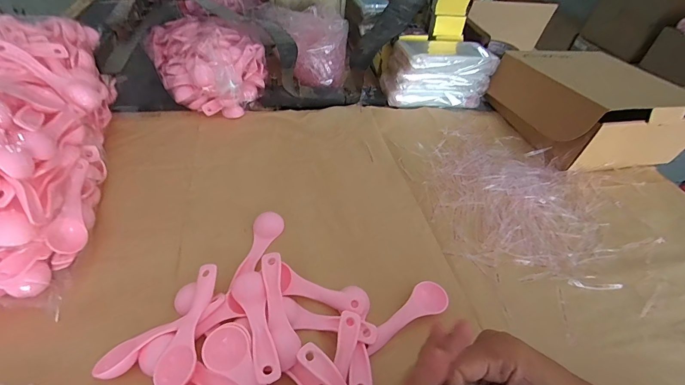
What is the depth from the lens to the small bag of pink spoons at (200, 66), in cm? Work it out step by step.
Edges: (148, 55), (265, 55)
Actual size across the line of sight ≈ 21.6 cm
Apparent size = 265 - 148 = 117 px
Focal length ≈ 340 px
Distance from the camera = focal length × actual size / apparent size = 340 × 21.6 / 117 = 62.8 cm
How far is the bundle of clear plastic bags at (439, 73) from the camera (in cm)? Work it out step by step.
Edges: (382, 72), (491, 76)
Actual size across the line of sight ≈ 21.9 cm
Apparent size = √((491 - 382)² + (76 - 72)²) = 109 px
Distance from the camera = focal length × actual size / apparent size = 340 × 21.9 / 109 = 68.3 cm
